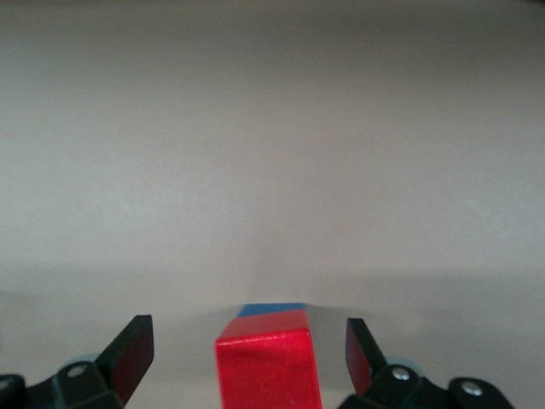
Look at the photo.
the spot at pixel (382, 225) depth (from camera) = 26 centimetres
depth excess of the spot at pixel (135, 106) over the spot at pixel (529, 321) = 4 centimetres
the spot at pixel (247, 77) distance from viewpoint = 28 centimetres
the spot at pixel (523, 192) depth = 26 centimetres
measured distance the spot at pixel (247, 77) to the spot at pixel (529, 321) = 29 centimetres
